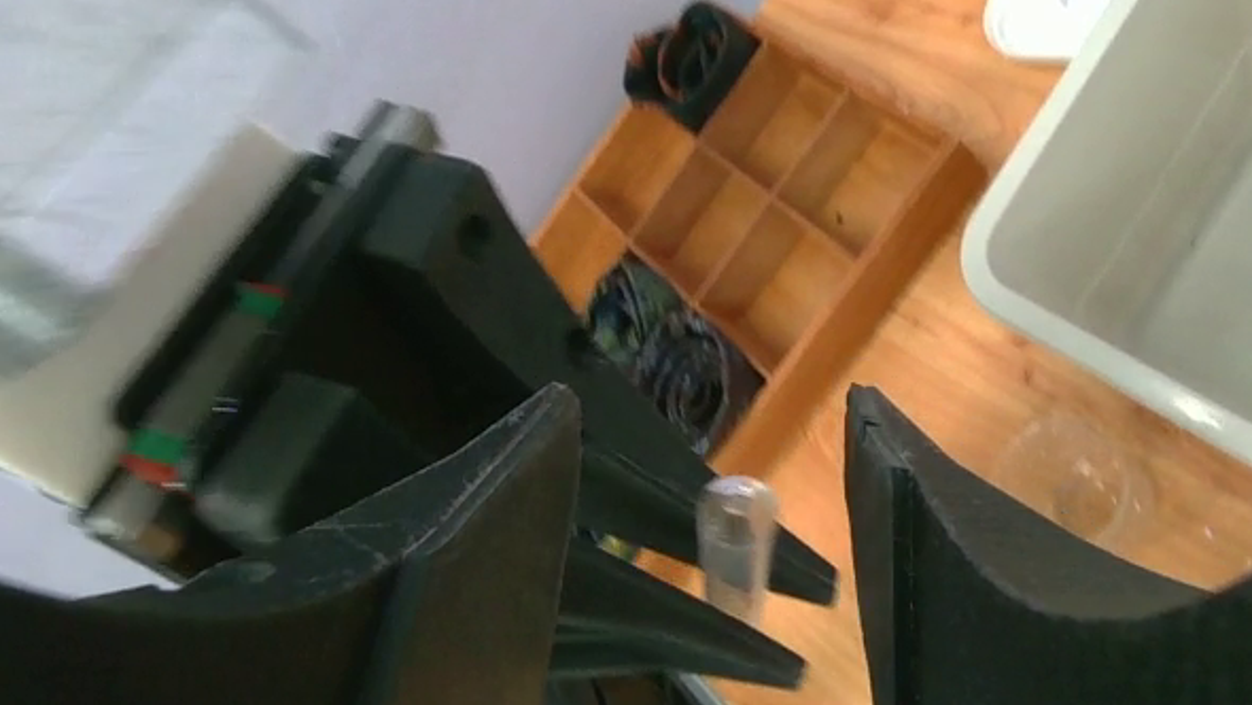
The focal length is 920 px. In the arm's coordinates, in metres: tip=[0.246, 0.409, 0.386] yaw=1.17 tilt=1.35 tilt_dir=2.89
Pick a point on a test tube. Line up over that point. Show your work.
Test tube: pixel (739, 506)
Where the gripper would land: (1172, 609)
Gap right in the picture ≈ -0.016 m
Gap up in the picture ≈ -0.009 m (measured parallel to the ground, though from here the point appears above the landing spot)
Picture right, in the arm's axes = (cos(yaw), sin(yaw)) = (cos(1.17), sin(1.17)) = (0.390, 0.921)
Picture up, in the arm's axes = (-sin(yaw), cos(yaw)) = (-0.921, 0.390)
Move = gap right * picture right + gap up * picture up = -0.016 * (0.390, 0.921) + (-0.009) * (-0.921, 0.390) = (0.002, -0.018) m
Goal = tip + move = (0.246, 0.409) + (0.002, -0.018) = (0.248, 0.391) m
Length of the move = sqrt(0.002^2 + (-0.018)^2) = 0.018 m
Lined up already (within 0.02 m)? 0.018 < 0.02, so yes
